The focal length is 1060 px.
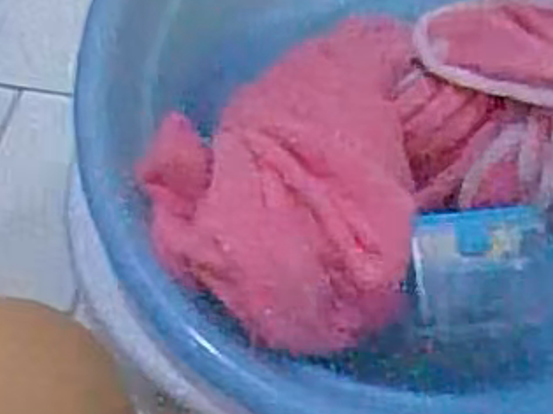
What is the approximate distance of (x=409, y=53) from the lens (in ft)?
1.90

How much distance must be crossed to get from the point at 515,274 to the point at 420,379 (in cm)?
6.9

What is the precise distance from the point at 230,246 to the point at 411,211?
89 mm

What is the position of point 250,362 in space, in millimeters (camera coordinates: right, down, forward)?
(-13, 77, 534)

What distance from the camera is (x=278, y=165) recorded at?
535 millimetres

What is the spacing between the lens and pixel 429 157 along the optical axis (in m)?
0.58

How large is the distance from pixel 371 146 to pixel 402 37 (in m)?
0.09

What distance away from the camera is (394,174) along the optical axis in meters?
0.52

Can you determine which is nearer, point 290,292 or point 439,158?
point 290,292

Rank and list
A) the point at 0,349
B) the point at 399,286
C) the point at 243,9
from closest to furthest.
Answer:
1. the point at 0,349
2. the point at 399,286
3. the point at 243,9

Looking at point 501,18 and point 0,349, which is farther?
point 501,18

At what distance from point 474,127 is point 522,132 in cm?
2.4

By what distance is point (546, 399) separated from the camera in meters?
0.52

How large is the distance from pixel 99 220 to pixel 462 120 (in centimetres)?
19.8

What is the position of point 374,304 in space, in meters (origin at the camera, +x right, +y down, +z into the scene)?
(0.047, 0.047, 0.520)

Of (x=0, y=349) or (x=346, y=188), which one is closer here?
(x=0, y=349)

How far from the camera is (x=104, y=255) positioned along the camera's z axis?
0.55 meters

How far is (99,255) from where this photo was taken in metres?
0.55

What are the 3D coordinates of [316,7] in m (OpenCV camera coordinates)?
(0.026, -0.130, 0.693)

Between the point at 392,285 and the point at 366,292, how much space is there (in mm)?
13

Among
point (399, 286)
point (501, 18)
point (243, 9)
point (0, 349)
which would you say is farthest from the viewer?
point (243, 9)

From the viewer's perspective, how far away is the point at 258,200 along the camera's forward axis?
1.741 ft

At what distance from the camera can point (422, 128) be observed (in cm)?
57.7
